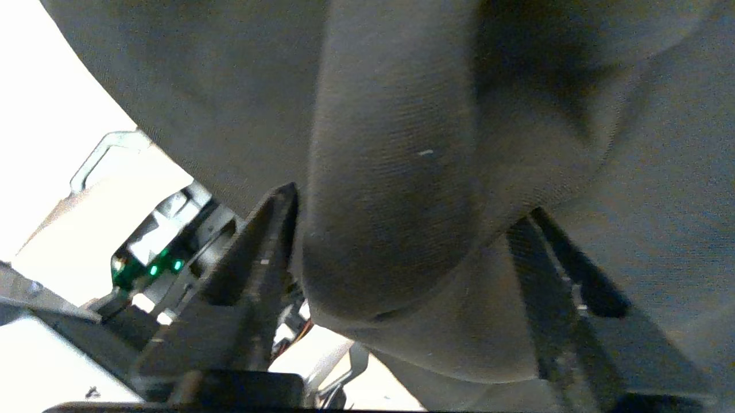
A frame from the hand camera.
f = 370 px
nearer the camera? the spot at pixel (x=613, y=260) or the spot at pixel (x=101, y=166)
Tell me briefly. The spot at pixel (x=613, y=260), I think.
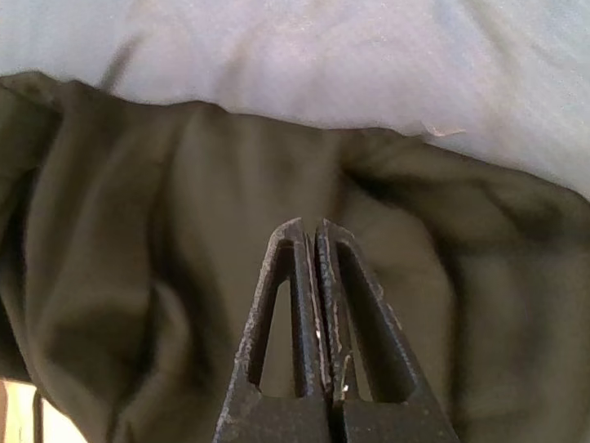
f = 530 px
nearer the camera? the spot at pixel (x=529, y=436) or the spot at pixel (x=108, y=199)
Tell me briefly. The spot at pixel (x=529, y=436), I think.
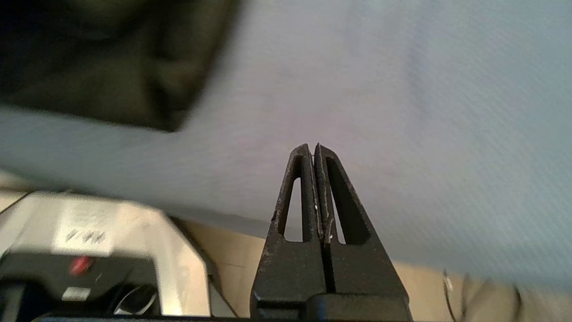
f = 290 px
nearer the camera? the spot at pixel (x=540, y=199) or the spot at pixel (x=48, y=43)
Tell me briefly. The spot at pixel (x=48, y=43), I think.
